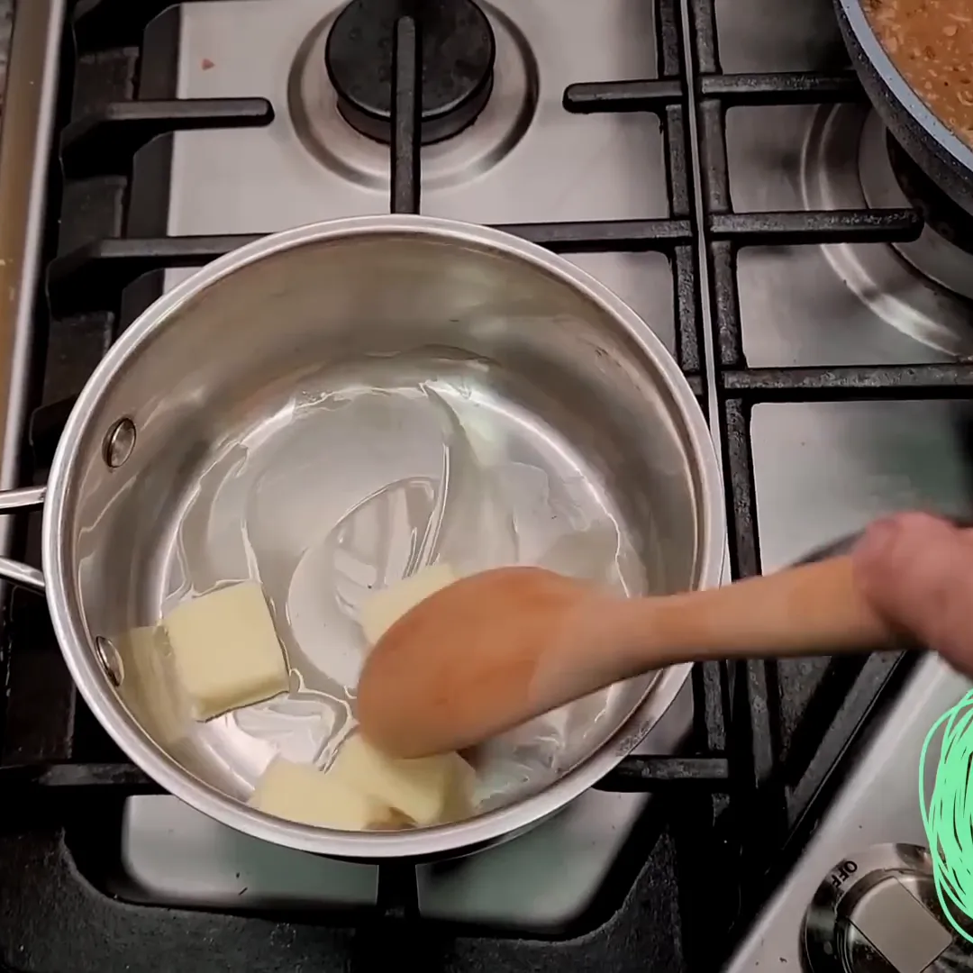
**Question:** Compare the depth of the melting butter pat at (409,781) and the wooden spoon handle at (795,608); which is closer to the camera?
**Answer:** the wooden spoon handle

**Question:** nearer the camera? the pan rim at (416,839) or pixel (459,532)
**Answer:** the pan rim at (416,839)

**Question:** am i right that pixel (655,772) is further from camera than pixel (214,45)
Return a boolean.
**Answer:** false

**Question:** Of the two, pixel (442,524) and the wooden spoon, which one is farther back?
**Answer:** pixel (442,524)

